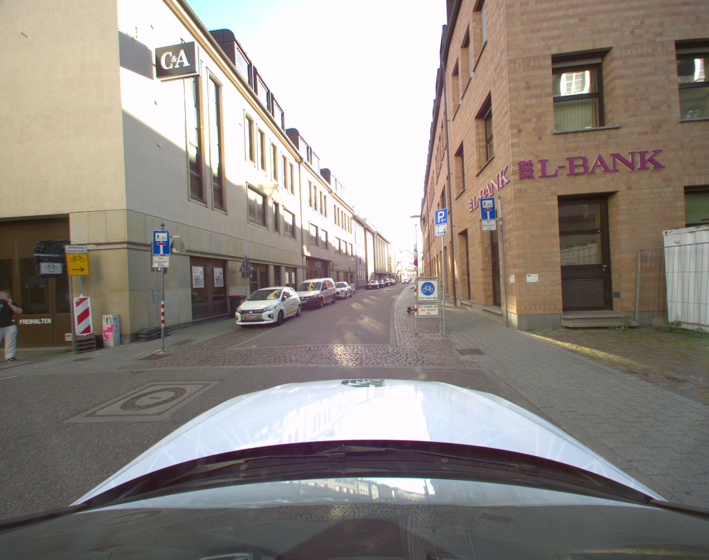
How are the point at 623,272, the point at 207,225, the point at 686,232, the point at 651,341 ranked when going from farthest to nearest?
the point at 207,225
the point at 623,272
the point at 686,232
the point at 651,341

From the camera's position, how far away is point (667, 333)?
19.5 feet

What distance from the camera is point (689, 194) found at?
733 cm

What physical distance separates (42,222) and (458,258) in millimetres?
15771

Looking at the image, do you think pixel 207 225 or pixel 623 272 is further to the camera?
pixel 207 225

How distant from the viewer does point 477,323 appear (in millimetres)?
8569

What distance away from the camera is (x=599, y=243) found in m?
7.38

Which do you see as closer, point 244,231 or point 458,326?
point 458,326

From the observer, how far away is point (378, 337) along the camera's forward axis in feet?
23.8

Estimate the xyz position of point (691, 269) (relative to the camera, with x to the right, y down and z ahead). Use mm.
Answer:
(7383, -195, 5893)

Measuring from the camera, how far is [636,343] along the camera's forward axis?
5329 millimetres

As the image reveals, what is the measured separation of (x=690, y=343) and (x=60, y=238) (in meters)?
16.8

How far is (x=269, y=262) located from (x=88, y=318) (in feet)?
32.2

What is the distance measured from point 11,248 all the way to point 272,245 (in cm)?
1043

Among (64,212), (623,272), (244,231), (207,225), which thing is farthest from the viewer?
(244,231)

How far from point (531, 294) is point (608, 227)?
2.83 metres

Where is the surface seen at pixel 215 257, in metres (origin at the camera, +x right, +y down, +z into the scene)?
(-6.43, -0.91, 11.80)

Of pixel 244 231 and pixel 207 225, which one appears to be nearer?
pixel 207 225

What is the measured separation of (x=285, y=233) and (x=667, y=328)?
19.2 meters

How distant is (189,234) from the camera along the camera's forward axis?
34.2 feet

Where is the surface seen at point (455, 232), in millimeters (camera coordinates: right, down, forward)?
(4825, -2293, 13323)

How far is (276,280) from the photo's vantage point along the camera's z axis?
60.1ft

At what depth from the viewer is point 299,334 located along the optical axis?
25.8 ft
